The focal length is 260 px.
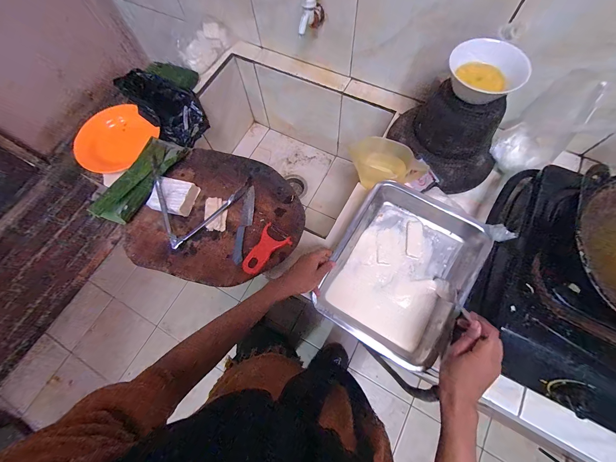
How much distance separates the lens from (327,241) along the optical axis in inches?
22.82

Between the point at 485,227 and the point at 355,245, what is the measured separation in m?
0.24

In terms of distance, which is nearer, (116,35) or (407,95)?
(407,95)

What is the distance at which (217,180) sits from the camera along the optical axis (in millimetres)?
613

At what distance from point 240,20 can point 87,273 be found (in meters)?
1.35

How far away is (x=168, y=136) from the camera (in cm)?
70.5

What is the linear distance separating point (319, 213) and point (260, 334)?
63.7 centimetres

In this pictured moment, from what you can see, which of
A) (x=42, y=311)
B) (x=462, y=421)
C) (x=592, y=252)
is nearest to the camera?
(x=462, y=421)

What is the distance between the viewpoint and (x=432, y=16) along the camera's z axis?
0.53 metres

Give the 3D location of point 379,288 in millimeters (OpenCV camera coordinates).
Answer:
(143, 115, 525)

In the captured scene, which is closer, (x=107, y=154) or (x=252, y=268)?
(x=252, y=268)

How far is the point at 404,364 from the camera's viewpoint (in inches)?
17.74

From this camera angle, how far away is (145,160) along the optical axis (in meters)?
0.62

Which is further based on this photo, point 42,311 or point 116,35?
point 42,311

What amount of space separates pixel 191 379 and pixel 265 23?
0.86 metres

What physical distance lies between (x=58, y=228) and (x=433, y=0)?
1.51 m

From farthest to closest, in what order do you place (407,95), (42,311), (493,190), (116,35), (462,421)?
(42,311), (116,35), (407,95), (493,190), (462,421)

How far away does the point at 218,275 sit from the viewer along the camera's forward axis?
0.54 meters

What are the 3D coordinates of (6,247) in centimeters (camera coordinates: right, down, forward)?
(-116.6, 6.4, 101.4)

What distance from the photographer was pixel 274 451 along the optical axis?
42.5 cm

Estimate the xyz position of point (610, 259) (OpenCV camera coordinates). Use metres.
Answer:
(0.461, 0.043, 0.400)

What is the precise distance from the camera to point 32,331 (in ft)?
3.98

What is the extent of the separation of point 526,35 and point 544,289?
1.433ft
